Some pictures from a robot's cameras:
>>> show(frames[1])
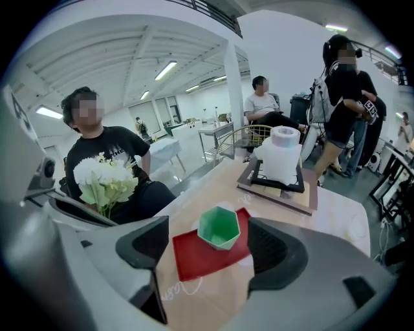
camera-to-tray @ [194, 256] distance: 0.17 meters
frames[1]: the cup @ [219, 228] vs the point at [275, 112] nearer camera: The cup @ [219, 228]
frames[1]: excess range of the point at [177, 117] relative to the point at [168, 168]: 2.72 meters
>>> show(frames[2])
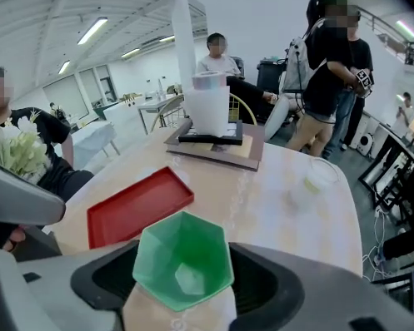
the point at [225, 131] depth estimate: 0.29 meters
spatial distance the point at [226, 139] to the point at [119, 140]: 2.96 meters
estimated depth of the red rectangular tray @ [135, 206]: 0.20 meters
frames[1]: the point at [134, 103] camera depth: 3.53 meters
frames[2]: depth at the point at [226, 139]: 0.28 meters
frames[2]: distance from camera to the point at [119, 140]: 2.41 meters
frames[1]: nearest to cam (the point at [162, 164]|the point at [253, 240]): The point at [253, 240]
